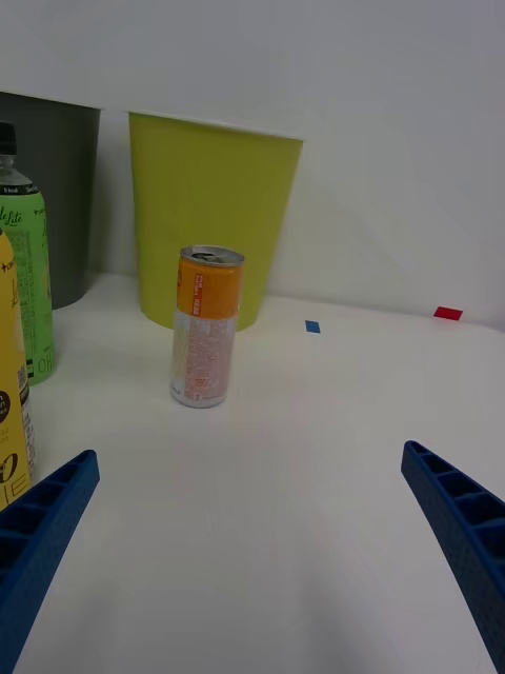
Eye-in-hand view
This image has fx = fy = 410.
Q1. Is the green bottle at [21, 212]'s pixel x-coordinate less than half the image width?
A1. yes

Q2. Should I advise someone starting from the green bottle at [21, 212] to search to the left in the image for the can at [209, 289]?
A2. no

